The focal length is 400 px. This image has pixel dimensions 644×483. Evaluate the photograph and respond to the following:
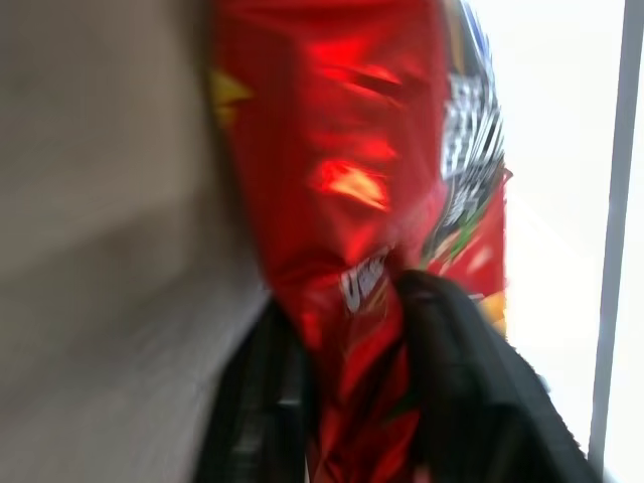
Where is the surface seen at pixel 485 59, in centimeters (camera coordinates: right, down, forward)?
(4.9, -5.3, 11.5)

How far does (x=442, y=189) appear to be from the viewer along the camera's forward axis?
105 millimetres

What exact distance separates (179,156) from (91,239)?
0.022m

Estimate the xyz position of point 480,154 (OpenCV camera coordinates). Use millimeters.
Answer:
(51, -27, 122)

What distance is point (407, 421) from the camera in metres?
0.079

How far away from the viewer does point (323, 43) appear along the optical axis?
0.224ft

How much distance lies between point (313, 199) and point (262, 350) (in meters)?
0.028

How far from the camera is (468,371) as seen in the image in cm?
6.3

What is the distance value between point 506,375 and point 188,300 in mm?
61

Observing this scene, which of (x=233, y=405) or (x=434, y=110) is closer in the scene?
(x=233, y=405)

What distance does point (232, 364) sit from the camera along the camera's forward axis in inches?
2.65

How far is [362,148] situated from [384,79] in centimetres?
1.5

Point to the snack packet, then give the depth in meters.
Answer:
(353, 201), 0.075 meters

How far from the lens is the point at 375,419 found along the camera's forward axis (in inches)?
3.14

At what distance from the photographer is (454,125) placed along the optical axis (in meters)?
0.103

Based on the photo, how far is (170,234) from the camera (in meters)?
0.077
